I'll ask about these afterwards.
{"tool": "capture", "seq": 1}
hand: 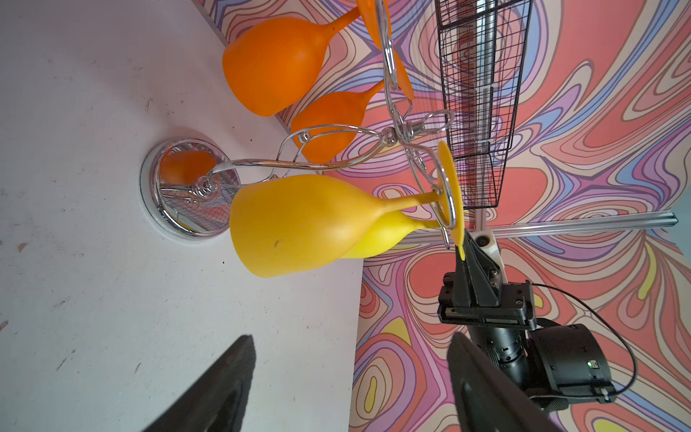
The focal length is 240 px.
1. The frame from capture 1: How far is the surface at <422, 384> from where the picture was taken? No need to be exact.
0.75 m
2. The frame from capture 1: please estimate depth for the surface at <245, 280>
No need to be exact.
0.44 m
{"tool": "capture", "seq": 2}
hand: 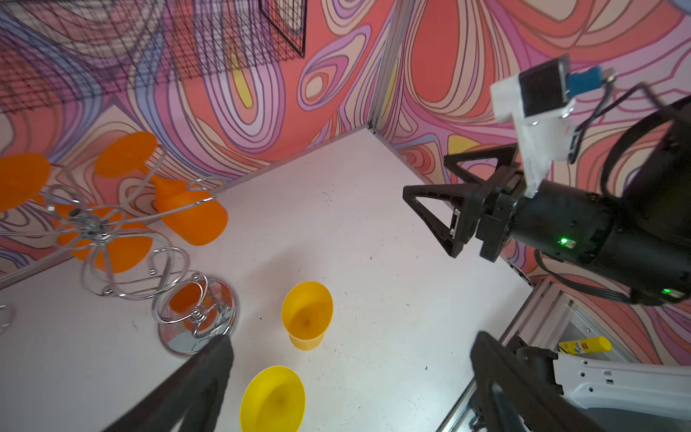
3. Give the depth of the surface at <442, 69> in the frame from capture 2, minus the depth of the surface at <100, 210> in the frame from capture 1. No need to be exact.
0.39 m
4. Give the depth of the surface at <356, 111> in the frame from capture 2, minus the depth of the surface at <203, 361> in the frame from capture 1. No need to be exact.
0.52 m
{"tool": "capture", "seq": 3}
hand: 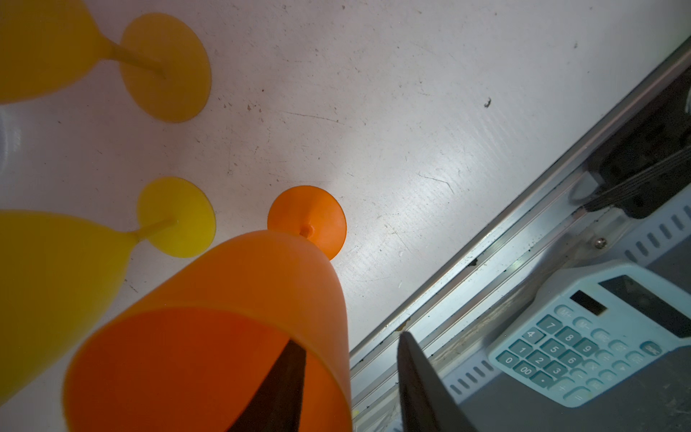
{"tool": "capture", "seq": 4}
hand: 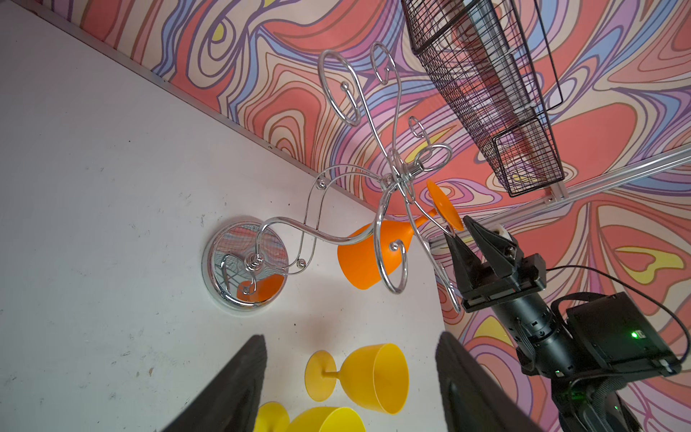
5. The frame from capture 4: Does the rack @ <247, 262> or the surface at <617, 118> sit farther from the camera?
The surface at <617, 118>
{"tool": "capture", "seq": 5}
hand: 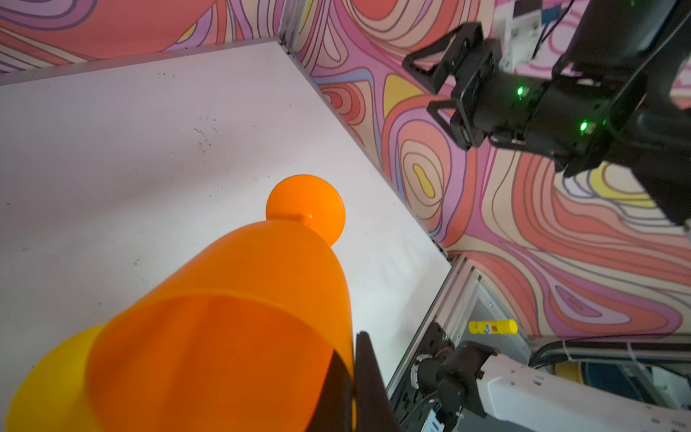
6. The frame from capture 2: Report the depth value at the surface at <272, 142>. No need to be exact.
0.72 m
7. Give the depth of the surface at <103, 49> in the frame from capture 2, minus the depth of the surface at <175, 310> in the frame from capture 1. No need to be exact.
0.06 m
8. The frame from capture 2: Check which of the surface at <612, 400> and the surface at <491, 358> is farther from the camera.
The surface at <612, 400>
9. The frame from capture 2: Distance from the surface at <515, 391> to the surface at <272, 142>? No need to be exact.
0.75 m
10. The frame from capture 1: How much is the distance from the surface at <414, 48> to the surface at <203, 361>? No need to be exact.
0.63 m
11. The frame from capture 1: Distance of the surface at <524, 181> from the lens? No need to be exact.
0.71 m
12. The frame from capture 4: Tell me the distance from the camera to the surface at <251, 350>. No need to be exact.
0.08 m
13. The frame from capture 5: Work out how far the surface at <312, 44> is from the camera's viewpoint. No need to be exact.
0.65 m
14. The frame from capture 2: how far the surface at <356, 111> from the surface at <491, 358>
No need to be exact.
0.88 m
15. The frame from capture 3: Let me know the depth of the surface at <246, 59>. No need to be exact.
0.19 m
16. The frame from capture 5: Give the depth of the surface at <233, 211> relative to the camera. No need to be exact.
0.42 m
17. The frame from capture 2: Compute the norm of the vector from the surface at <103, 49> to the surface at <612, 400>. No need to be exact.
0.91 m
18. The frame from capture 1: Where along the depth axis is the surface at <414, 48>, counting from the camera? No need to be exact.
0.48 m
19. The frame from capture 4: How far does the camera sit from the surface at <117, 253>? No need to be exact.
0.32 m
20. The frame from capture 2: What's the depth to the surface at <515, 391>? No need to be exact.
0.07 m
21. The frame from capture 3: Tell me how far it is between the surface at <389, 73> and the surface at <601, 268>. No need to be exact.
0.22 m
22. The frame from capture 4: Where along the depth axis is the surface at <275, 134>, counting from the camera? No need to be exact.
0.58 m
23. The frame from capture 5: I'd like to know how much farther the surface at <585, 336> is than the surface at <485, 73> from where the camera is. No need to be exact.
0.30 m
